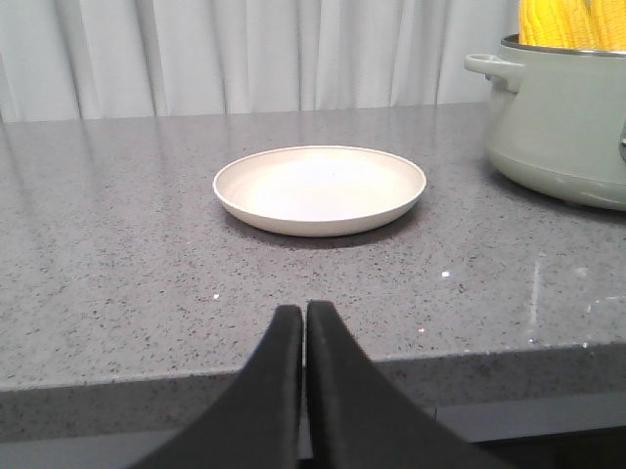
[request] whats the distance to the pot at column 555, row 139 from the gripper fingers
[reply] 36.9 cm
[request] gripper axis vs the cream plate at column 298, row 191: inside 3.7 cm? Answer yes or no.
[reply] no
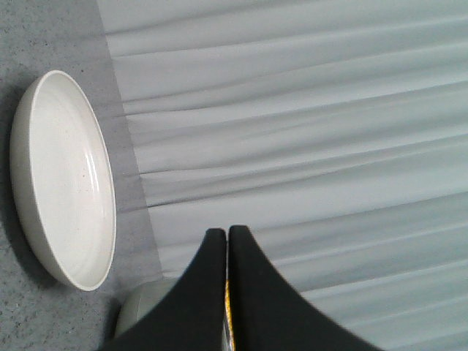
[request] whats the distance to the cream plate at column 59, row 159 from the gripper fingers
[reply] 28.4 cm
